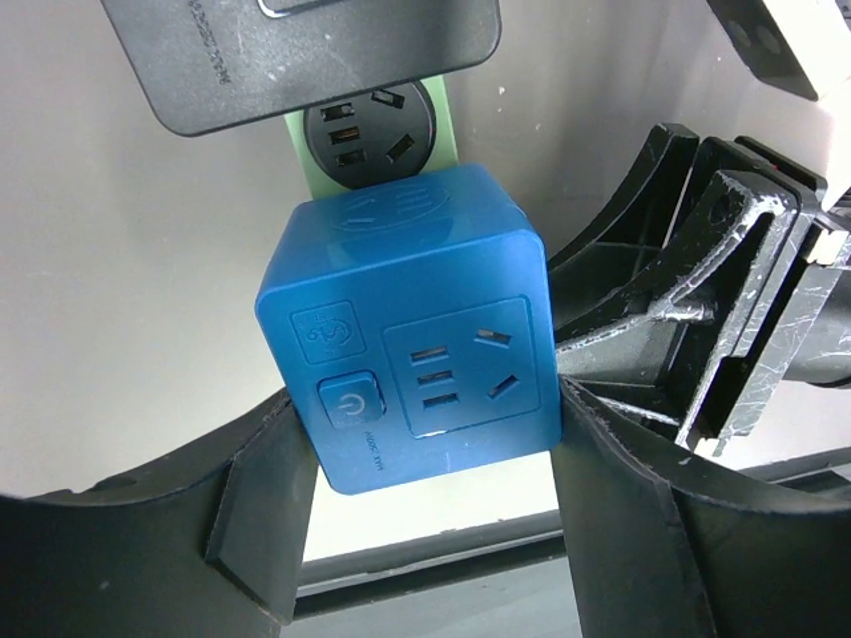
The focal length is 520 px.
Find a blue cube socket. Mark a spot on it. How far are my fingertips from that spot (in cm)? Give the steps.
Where the fingertips would meet: at (435, 386), depth ≈ 14.9 cm
Blue cube socket: at (403, 299), depth ≈ 10.4 cm
Ahead = object depth - fingertip depth = 10.4 - 14.9 = -4.5 cm
Right of the fingertips ≈ -0.7 cm
Down from the fingertips ≈ -2.3 cm
Distance = √(ahead² + right² + down²) = √((-4.5)² + (-0.7)² + (-2.3)²) = 5.1 cm
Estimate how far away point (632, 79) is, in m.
0.21
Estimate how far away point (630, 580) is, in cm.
8.3
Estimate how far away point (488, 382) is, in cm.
11.5
